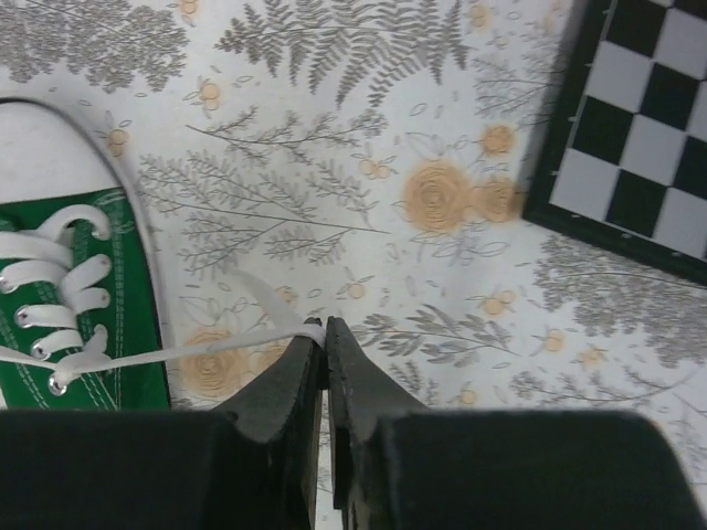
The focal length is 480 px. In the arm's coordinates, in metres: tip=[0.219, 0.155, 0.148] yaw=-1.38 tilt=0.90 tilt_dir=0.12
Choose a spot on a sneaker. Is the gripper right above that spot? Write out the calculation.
Sneaker: pixel (38, 207)
Spot straight below the gripper: (304, 306)
Error right in the picture ≈ -0.152 m
Error up in the picture ≈ 0.058 m
Picture right, in the arm's axes = (cos(yaw), sin(yaw)) = (cos(-1.38), sin(-1.38)) = (0.190, -0.982)
Picture up, in the arm's axes = (-sin(yaw), cos(yaw)) = (0.982, 0.190)
Move = error right × picture right + error up × picture up = -0.152 × (0.190, -0.982) + 0.058 × (0.982, 0.190) = (0.028, 0.160) m
Goal = tip + move = (0.219, 0.155) + (0.028, 0.160) = (0.247, 0.315) m
Length of the move = √(0.028² + 0.160²) = 0.162 m
Lined up (within 0.02 m)? 0.162 ≥ 0.02, so no
